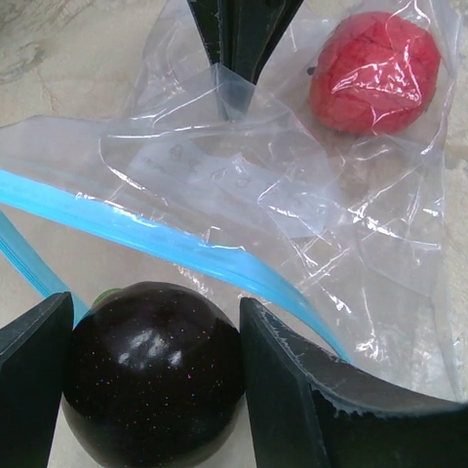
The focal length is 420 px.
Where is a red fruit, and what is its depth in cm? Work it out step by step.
Location: (376, 70)
Edges: (317, 63), (434, 84)
Apparent span = sqrt((434 - 317)^2 + (84 - 63)^2) = 119 px
Physical span: about 6.1 cm
Distance from the camera = focal length * physical span / apparent span = 420 * 6.1 / 119 = 21.5 cm
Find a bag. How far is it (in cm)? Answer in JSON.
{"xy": [233, 204], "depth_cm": 24.8}
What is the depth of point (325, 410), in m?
0.066
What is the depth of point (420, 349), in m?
0.208
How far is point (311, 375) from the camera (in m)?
0.080
